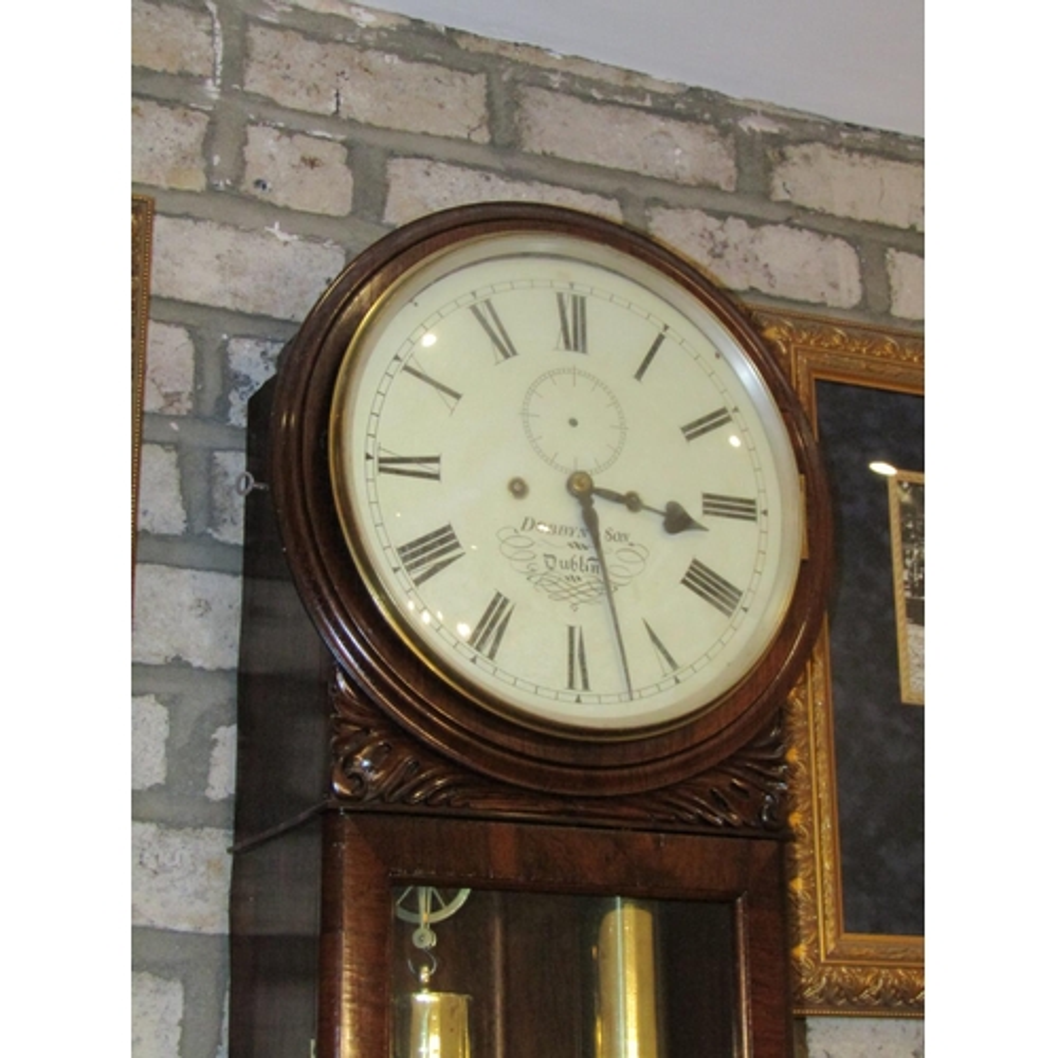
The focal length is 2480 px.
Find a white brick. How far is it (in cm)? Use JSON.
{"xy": [367, 85], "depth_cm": 209.2}
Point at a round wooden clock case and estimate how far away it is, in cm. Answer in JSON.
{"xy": [551, 500], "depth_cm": 187.5}
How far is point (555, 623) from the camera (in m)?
1.844
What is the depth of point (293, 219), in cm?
203.3
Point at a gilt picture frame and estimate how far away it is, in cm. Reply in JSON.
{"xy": [860, 690], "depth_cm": 211.4}
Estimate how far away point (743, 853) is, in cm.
183.8
